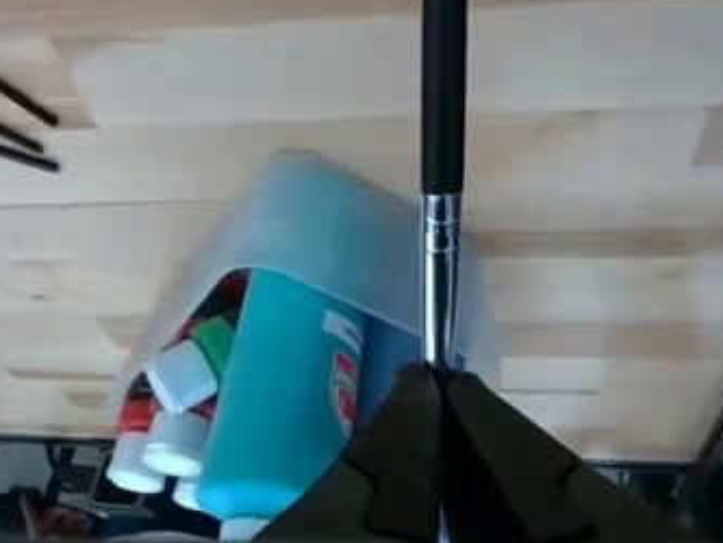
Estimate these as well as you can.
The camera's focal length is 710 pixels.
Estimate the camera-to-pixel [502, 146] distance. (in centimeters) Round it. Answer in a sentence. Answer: From the lens, pixel [502, 146] is about 28 cm away.
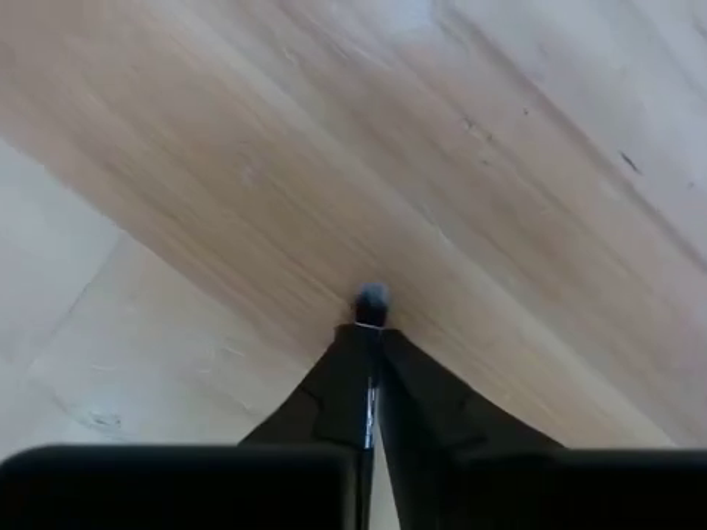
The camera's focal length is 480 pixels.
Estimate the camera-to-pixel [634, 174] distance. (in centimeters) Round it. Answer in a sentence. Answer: From the lens, pixel [634, 174] is about 9 cm away.
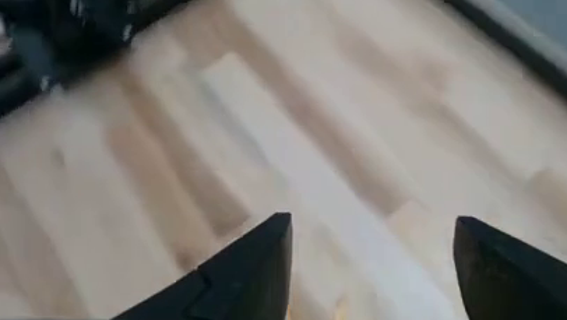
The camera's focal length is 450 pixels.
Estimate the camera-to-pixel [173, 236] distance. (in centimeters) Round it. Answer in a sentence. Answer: From the lens, pixel [173, 236] is about 46 cm away.
